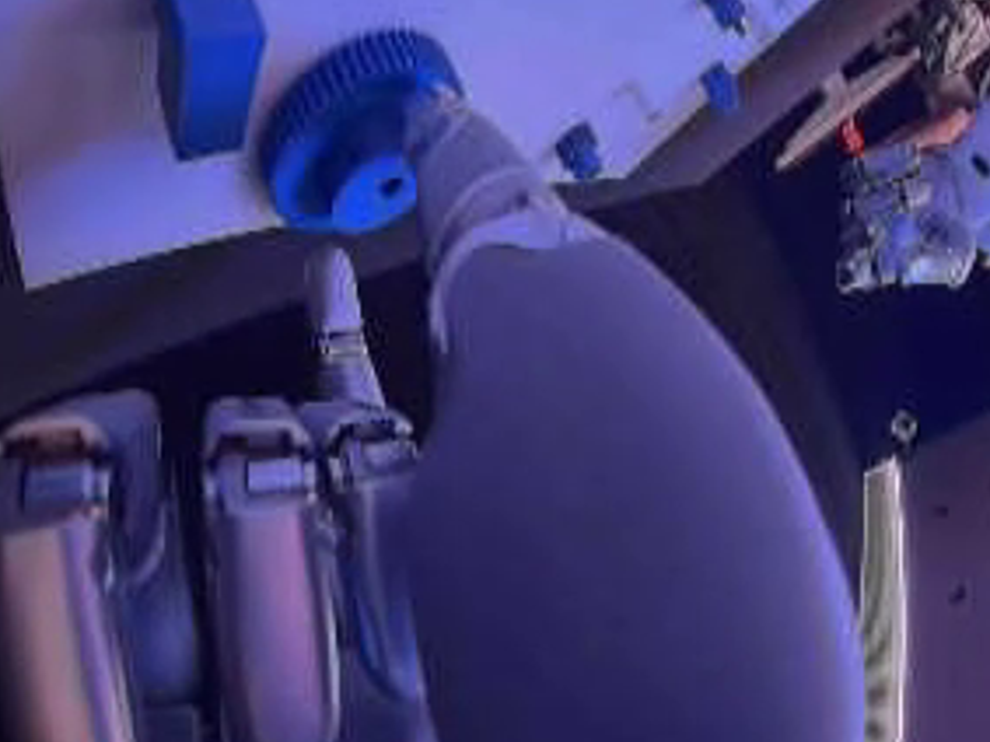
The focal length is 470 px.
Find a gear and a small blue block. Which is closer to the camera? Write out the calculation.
Gear: pixel (358, 124), depth ≈ 11.0 cm
Small blue block: pixel (208, 36), depth ≈ 5.3 cm
Depths: 5.3 < 11.0
Closer to the camera: small blue block
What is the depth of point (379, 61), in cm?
10.3
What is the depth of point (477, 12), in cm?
11.6
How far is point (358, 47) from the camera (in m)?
0.102
